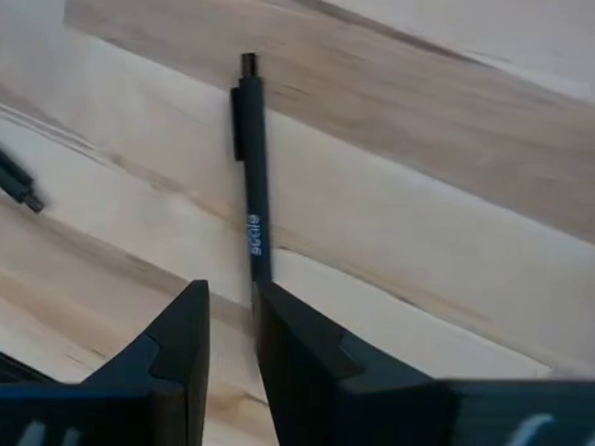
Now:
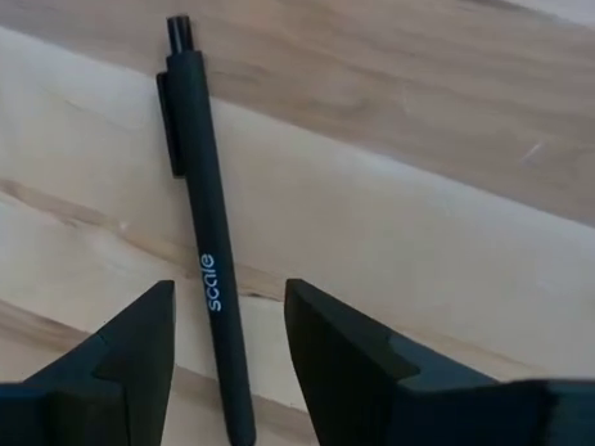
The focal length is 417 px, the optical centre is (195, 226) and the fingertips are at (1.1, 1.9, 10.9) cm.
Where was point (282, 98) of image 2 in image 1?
[313, 111]
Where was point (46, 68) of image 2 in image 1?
[155, 80]
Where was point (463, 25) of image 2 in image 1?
[437, 70]
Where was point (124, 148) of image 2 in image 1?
[202, 139]
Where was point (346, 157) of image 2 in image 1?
[353, 155]
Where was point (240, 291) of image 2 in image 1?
[272, 244]
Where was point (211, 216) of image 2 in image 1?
[258, 190]
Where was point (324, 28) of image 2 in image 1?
[344, 67]
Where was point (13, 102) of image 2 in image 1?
[128, 101]
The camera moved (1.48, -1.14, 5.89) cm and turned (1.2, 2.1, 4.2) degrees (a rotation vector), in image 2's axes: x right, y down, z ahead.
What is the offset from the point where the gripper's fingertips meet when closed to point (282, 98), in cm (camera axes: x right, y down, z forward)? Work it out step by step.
Match in image 1: (313, 111)
Lens distortion: small
With the camera's turn undone = (313, 111) rotated by (-1.2, -2.1, -4.2) degrees = (288, 114)
Disparity in y = 114 - 98 = 16 px
Pixels from centre = 114 - 226 = -112 px
Depth = (focal length × move down - pixels from centre × move ahead) / disparity = (417 × (-1.14) - (-112) × 5.89) / 16 = (-475.38 - (-659.68)) / 16 = 184.3 / 16 = 11.5 cm
Right of the camera = (x - centre x) × depth / focal length = (282 - 195) × 11.5 / 417 = 2.4 cm
Down from the camera = (y - centre y) × depth / focal length = (98 - 226) × 11.5 / 417 = -3.5 cm
From the fingertips = (right, down, depth) - fingertips = (2.4, -3.5, 11.5) - (1.1, 1.9, 10.9) = (1.3, -5.4, 0.6) cm
Between the fingers? no
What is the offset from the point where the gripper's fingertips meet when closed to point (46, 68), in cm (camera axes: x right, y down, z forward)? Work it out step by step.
Match in image 1: (155, 80)
Lens distortion: small
With the camera's turn undone = (155, 80) rotated by (-1.2, -2.1, -4.2) degrees = (130, 93)
Disparity in x = 130 - 46 = 84 px
Pixels from centre = 130 - 195 = -65 px
Depth = (focal length × move right - pixels from centre × move ahead) / disparity = (417 × 1.48 - (-65) × 5.89) / 84 = (617.16 - (-382.85)) / 84 = 1000.01 / 84 = 11.9 cm
Right of the camera = (x - centre x) × depth / focal length = (46 - 195) × 11.9 / 417 = -4.3 cm
Down from the camera = (y - centre y) × depth / focal length = (68 - 226) × 11.9 / 417 = -4.5 cm
From the fingertips = (right, down, depth) - fingertips = (-4.3, -4.5, 11.9) - (1.1, 1.9, 10.9) = (-5.4, -6.4, 1.0) cm
Between the fingers? no
